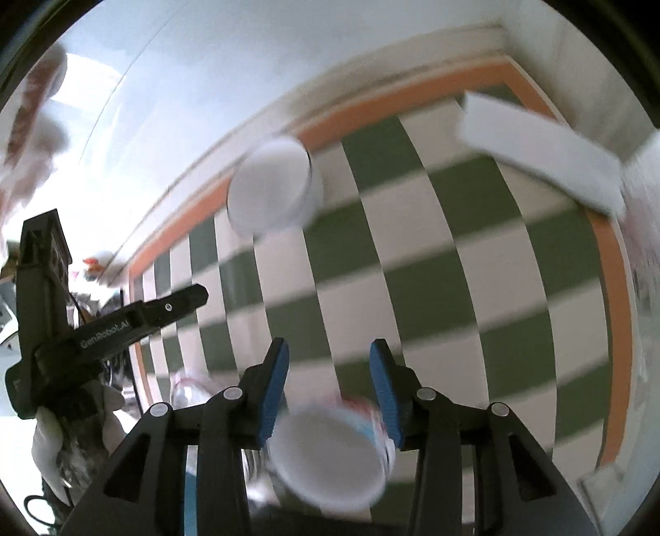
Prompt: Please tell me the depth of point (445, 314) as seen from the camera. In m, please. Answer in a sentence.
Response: It's roughly 0.211 m from the lens.

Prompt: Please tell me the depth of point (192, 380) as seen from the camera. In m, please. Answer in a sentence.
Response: It's roughly 0.299 m from the lens.

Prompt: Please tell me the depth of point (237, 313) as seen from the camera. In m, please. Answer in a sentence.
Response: It's roughly 0.320 m from the lens.

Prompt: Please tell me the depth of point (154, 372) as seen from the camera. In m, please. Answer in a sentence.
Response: It's roughly 0.440 m from the lens.

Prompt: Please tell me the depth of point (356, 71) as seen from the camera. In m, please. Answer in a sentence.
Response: It's roughly 0.232 m from the lens.

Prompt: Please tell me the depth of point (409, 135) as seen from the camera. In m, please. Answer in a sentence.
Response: It's roughly 0.233 m from the lens.

